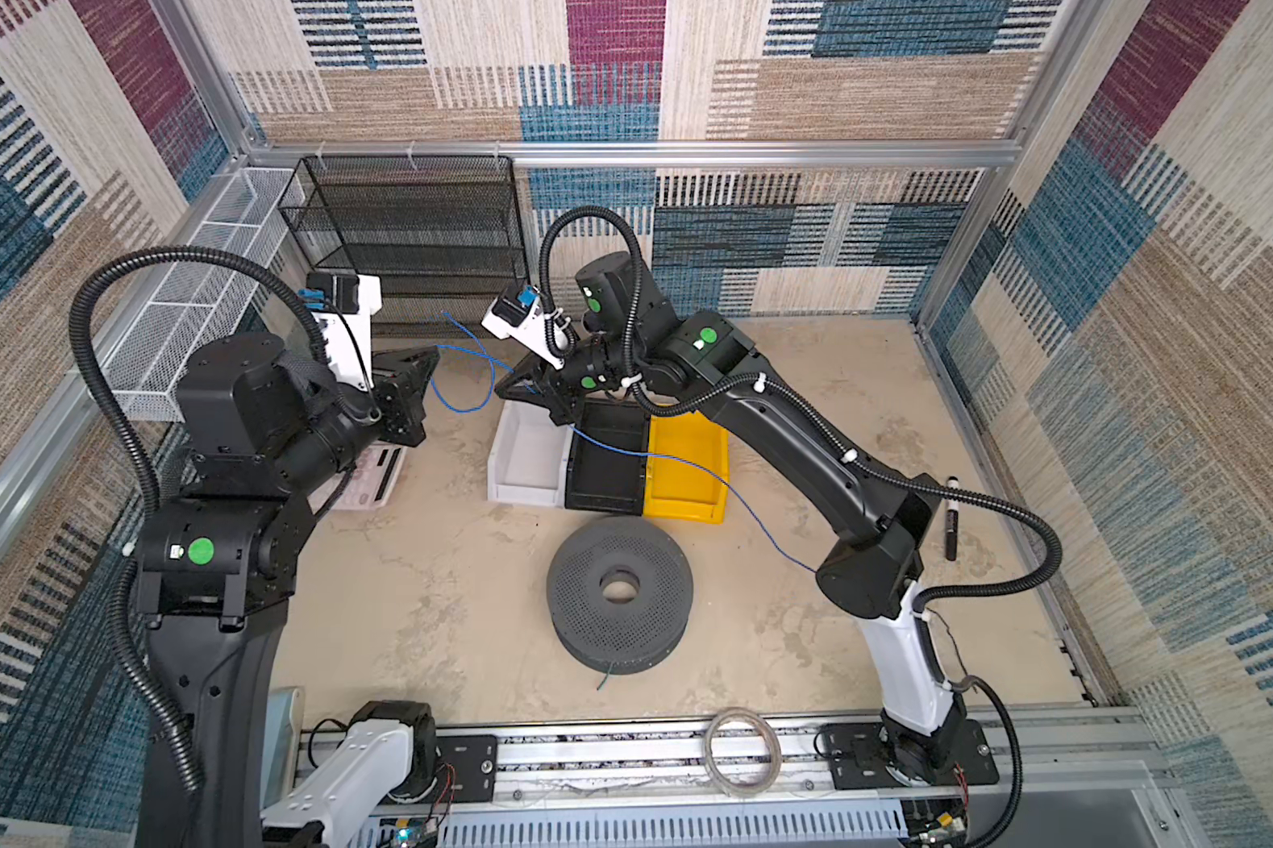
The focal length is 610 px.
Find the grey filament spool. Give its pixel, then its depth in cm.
(600, 633), 78.4 cm
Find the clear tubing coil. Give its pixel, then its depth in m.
(730, 789), 0.708 m
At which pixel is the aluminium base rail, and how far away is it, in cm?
(727, 786), 71.2 cm
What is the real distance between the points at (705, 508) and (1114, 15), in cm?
86.8
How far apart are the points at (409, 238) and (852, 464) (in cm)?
89.3
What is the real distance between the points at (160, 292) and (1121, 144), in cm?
122.3
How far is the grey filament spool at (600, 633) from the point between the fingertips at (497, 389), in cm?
34.5
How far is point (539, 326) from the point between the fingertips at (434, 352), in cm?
10.4
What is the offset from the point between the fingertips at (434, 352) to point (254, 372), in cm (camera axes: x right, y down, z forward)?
-5.4, 2.2, -20.4
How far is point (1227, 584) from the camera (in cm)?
66.4
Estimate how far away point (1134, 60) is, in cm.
77.5
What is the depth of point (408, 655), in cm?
83.1
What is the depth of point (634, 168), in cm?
102.8
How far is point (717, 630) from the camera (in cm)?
85.0
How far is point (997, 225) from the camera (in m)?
1.055
